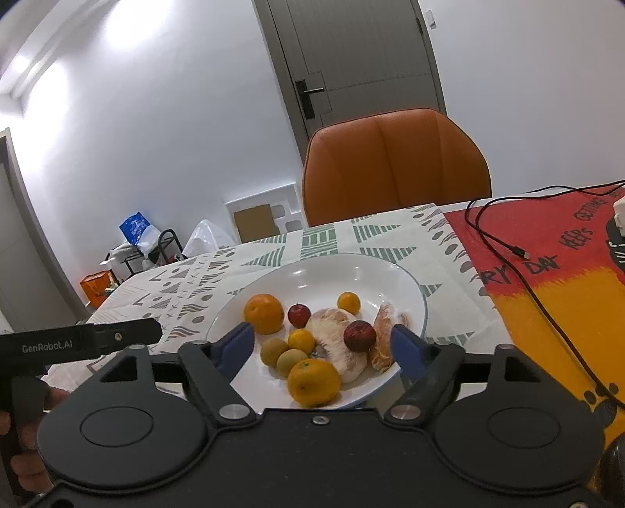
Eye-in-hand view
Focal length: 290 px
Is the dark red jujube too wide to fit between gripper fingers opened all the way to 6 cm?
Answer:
Nope
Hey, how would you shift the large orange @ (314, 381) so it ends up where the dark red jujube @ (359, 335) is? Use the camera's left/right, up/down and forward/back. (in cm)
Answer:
Right 3 cm, then up 3 cm, then forward 2 cm
